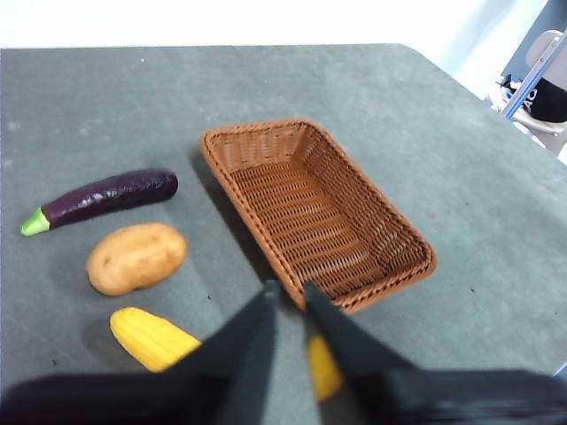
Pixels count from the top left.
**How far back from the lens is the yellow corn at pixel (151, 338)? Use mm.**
341 millimeters from the camera.

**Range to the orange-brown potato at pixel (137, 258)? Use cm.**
Looks like 37.5 centimeters.

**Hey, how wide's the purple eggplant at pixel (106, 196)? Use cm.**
About 3.6 centimeters across.

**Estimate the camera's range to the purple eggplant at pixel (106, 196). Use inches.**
That's 17.4 inches.

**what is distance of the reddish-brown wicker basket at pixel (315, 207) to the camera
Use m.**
Around 0.555 meters.

